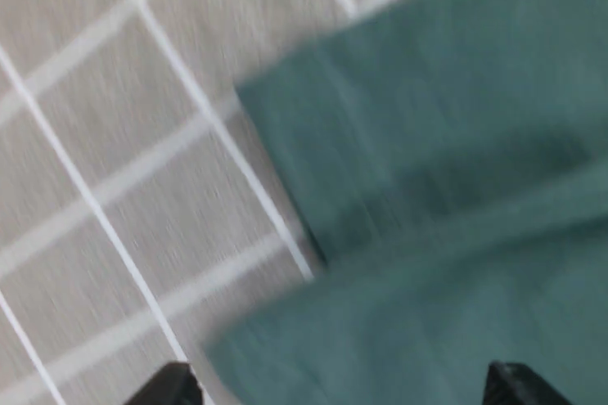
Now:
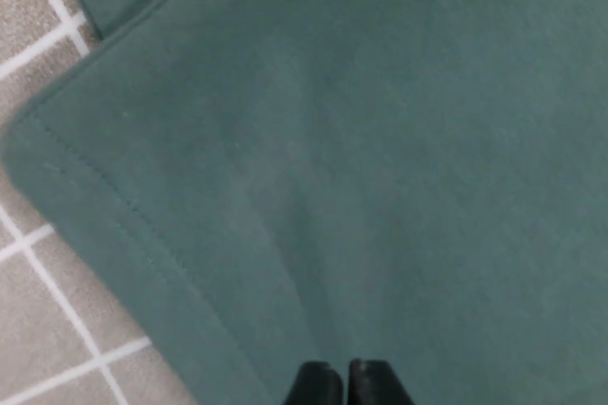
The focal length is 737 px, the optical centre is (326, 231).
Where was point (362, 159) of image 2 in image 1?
[581, 366]
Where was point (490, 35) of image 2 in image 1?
out of view
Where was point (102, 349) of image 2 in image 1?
out of view
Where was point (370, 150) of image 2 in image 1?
[590, 356]
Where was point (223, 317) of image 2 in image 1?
out of view
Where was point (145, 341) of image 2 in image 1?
out of view
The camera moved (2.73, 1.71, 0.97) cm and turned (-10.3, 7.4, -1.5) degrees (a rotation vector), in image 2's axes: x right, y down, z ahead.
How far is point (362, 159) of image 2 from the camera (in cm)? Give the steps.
Match in image 1: (581, 366)
Lens distortion: small
Corrected for the turn = (581, 366) rotated by (10.3, -7.4, 1.5) degrees = (473, 235)
Shift in x = 473 - 362 = 111 px
Pixels from centre = 473 - 326 = 147 px
Depth = (focal length * move right - pixels from centre * move ahead) / shift = (737 * 2.73 - 147 * 0.97) / 111 = (2012.01 - 142.59) / 111 = 1869.42 / 111 = 16.8 cm
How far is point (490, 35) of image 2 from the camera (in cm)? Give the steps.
Match in image 1: out of view, so can't triangulate
Depth by eye: about 15.4 cm
